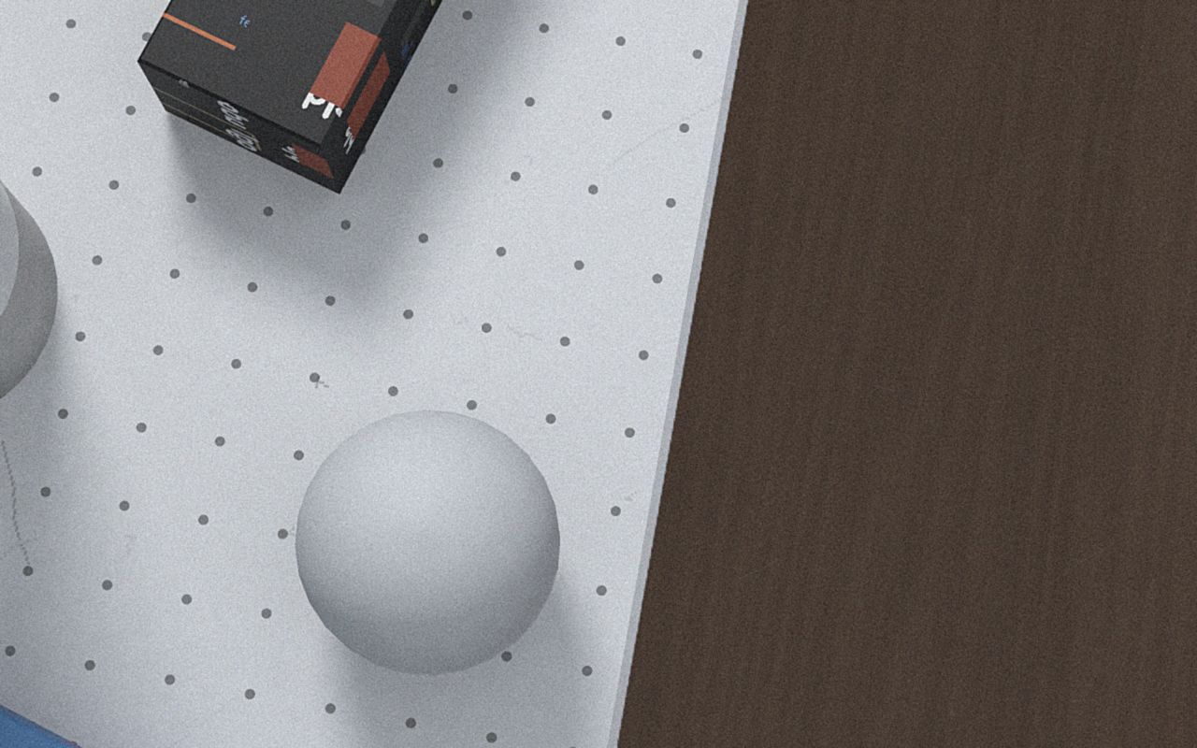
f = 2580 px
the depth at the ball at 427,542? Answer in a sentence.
From the lens, the ball at 427,542 is about 21 inches away.
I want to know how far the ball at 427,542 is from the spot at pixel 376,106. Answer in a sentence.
The distance from the ball at 427,542 to the spot at pixel 376,106 is 5 inches.
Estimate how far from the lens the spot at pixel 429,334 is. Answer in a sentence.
Looking through the camera, the spot at pixel 429,334 is about 23 inches away.
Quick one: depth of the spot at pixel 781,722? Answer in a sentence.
The camera sees the spot at pixel 781,722 at a depth of 57 inches.
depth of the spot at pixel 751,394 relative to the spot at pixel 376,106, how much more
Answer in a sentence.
The spot at pixel 751,394 sits deeper in the scene than the spot at pixel 376,106, by 36 inches.
